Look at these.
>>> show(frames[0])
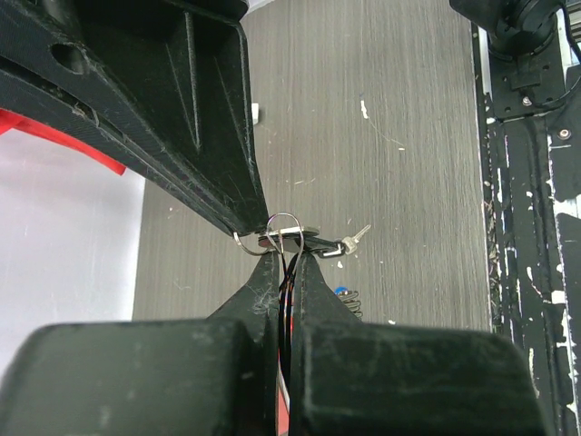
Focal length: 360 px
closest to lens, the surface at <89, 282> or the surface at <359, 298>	surface at <359, 298>
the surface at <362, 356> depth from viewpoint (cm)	3.4
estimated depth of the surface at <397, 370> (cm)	3.3
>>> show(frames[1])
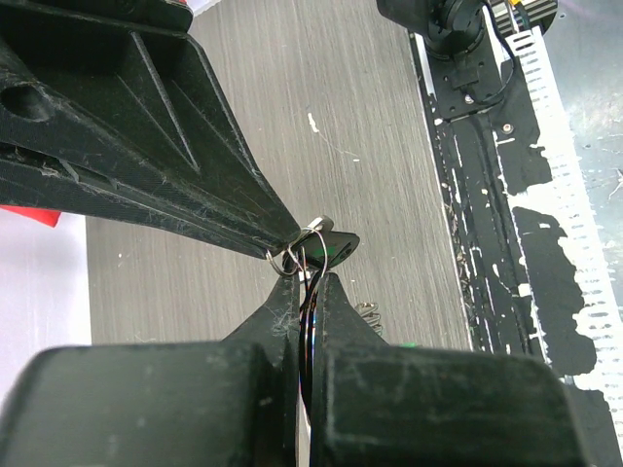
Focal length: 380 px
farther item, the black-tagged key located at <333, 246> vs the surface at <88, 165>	black-tagged key located at <333, 246>
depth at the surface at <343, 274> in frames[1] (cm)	50.0
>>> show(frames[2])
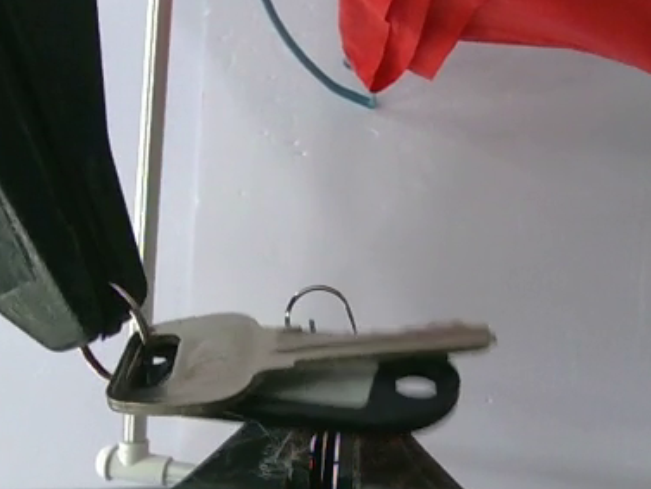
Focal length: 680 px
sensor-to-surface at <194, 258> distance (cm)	78.5
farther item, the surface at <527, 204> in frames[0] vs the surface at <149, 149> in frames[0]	surface at <527, 204> in frames[0]
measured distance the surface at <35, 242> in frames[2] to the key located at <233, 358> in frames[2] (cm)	3.2
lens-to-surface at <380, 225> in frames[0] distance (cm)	49.1
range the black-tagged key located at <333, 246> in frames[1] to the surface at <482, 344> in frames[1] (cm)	35.1
